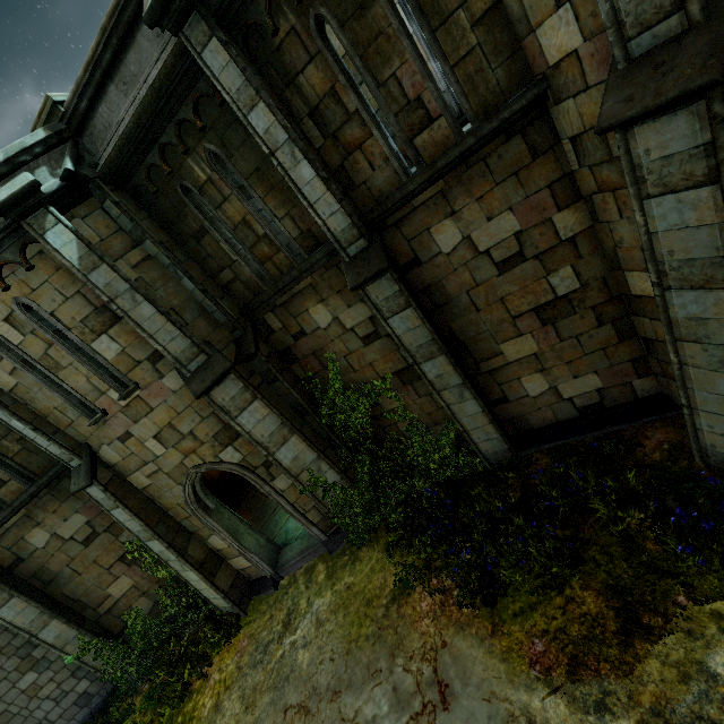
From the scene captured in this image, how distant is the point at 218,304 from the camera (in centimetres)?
787

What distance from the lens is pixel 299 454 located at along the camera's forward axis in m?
8.36

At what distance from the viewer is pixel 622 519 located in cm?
579

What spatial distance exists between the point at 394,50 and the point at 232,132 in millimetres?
2910

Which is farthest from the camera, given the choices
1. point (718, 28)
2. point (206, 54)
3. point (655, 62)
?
point (206, 54)

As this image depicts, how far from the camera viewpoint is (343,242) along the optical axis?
643cm

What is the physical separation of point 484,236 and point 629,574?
5554mm

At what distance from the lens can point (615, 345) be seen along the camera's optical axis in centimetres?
647

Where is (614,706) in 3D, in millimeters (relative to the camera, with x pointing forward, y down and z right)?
(4406, 4193, 3077)

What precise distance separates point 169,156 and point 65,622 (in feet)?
39.0

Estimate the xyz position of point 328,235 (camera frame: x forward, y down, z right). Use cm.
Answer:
(639, -223, -59)

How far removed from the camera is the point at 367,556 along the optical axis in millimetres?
8602

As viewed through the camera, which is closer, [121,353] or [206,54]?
[206,54]

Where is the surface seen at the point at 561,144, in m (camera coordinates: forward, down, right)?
(5.19, -3.12, 2.86)

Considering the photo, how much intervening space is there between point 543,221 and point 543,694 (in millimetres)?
6790

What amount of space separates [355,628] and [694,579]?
577 centimetres

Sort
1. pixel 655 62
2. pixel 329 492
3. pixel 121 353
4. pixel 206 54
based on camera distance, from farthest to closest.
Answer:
pixel 329 492, pixel 121 353, pixel 206 54, pixel 655 62

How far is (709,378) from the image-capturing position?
4734 millimetres

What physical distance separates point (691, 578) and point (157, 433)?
31.7 feet

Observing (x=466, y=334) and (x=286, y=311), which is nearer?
(x=466, y=334)

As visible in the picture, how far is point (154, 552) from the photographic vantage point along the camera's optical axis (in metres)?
9.33

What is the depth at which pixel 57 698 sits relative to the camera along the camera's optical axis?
33.3 feet

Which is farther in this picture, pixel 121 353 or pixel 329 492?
pixel 329 492
